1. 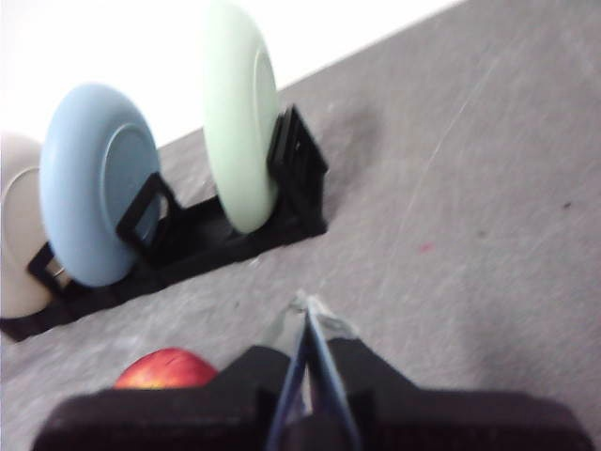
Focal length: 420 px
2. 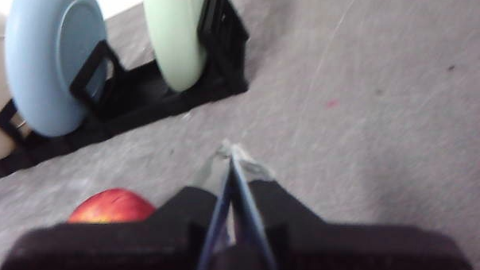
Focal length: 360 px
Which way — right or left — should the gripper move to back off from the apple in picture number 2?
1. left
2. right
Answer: 2. right
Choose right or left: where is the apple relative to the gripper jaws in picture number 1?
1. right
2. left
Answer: 2. left
